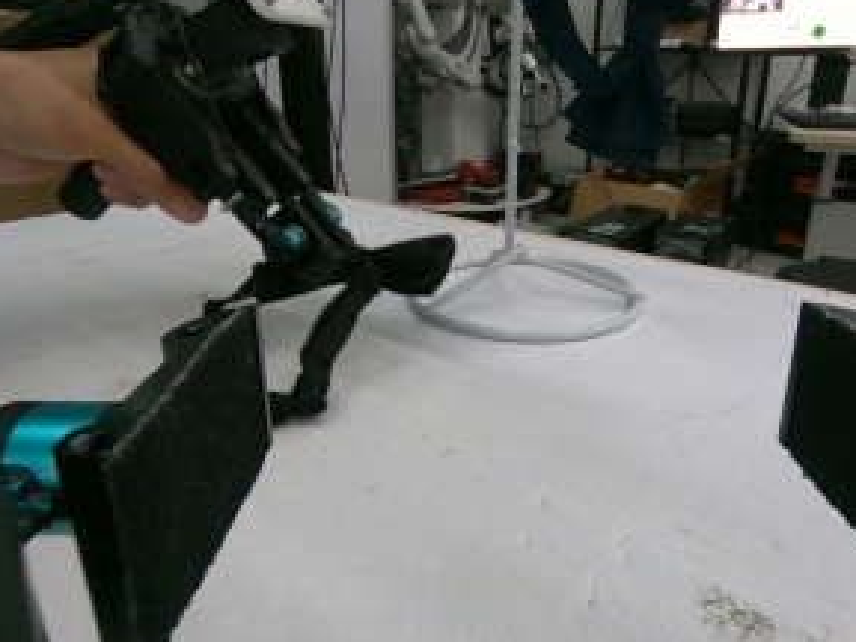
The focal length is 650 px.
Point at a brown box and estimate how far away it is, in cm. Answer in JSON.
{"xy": [673, 188], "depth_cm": 252.8}
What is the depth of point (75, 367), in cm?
30.2
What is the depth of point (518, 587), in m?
0.177
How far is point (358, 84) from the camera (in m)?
2.496
